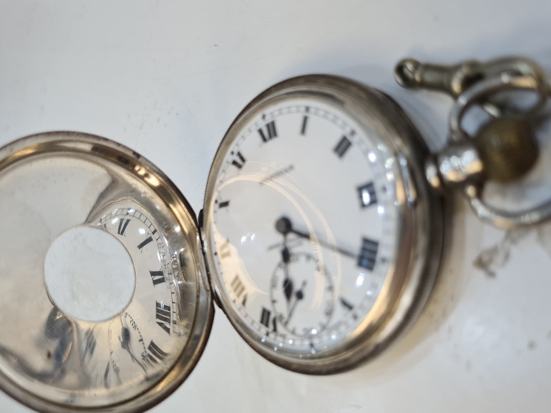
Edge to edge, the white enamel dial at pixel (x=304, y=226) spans 4.6 cm.
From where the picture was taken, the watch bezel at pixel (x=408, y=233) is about 9.4 cm away.
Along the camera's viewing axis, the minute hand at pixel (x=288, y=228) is 10.5 cm out.
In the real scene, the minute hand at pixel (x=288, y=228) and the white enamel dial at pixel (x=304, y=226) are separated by 0.3 cm, point to point.
